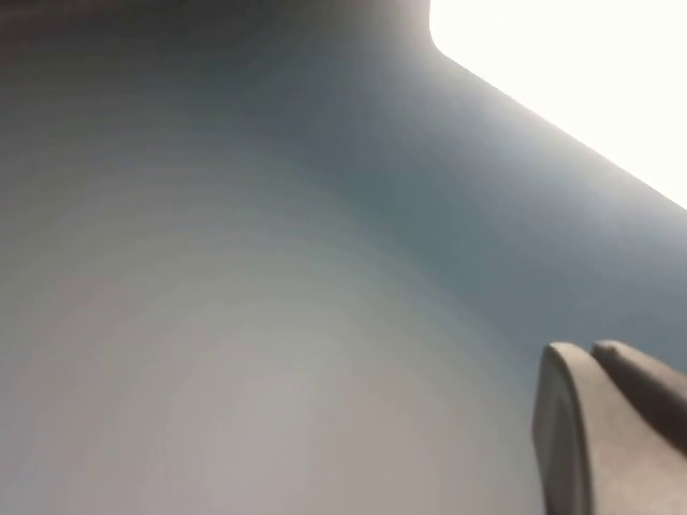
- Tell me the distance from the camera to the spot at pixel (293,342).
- 0.767 meters
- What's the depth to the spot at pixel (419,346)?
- 0.799 meters
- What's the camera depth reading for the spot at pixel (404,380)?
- 0.777 meters
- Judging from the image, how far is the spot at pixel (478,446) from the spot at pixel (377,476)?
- 0.127 meters
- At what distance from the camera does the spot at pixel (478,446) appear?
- 0.761 meters
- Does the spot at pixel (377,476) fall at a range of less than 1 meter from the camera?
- Yes
